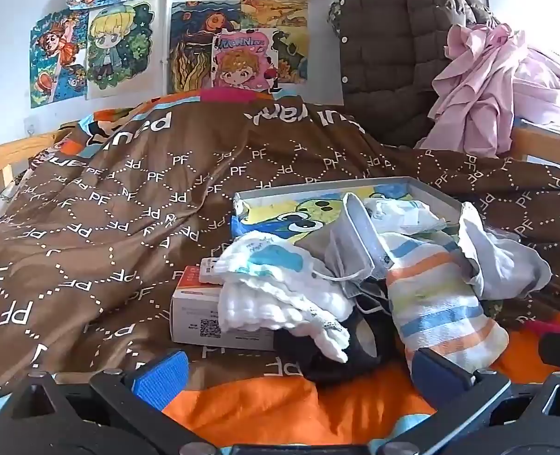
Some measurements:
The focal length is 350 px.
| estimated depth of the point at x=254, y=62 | 120 cm |
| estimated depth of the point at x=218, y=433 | 19 cm |
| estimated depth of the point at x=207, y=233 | 54 cm |
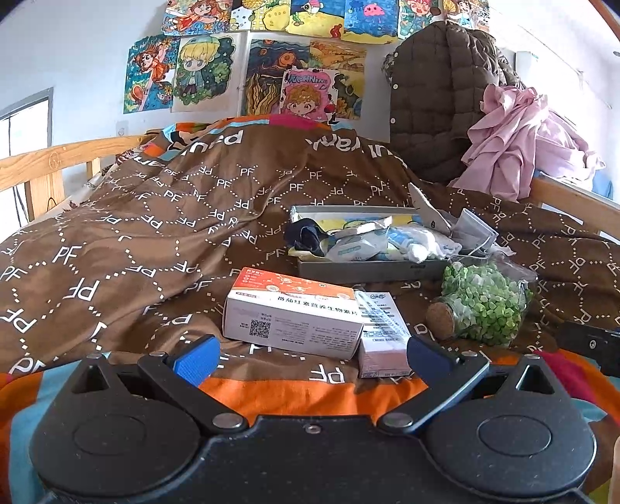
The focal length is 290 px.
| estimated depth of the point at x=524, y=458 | 4 cm |
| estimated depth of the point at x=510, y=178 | 55 cm |
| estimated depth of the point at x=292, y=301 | 27 cm |
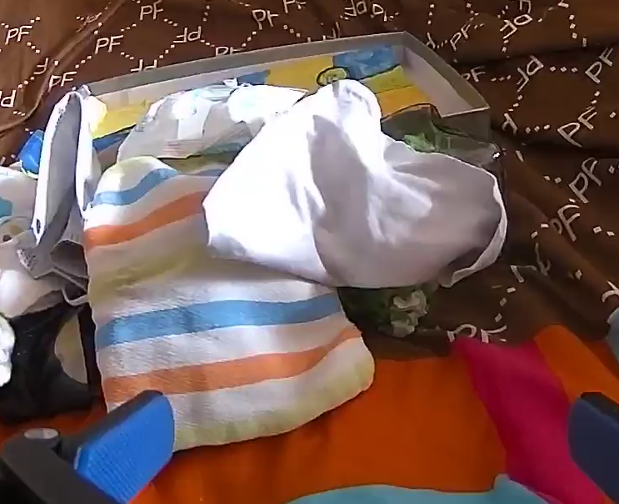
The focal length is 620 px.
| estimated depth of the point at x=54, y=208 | 27 cm |
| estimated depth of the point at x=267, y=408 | 25 cm |
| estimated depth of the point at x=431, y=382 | 27 cm |
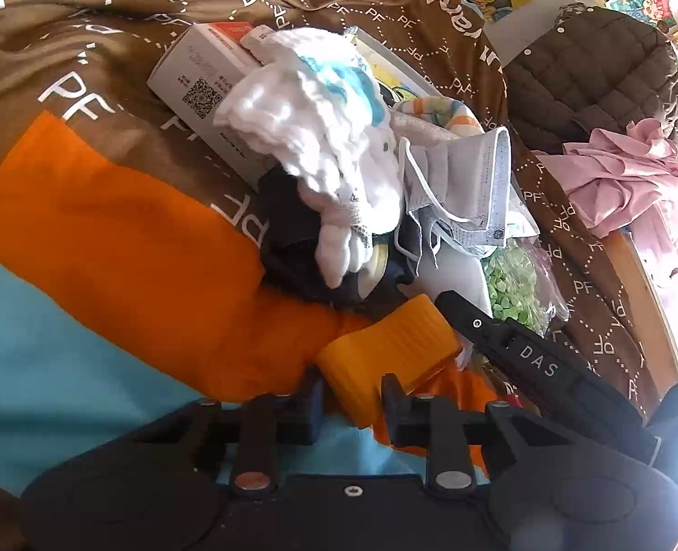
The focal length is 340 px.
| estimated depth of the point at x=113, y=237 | 10 cm |
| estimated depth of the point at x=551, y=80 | 67 cm |
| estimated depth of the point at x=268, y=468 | 6 cm |
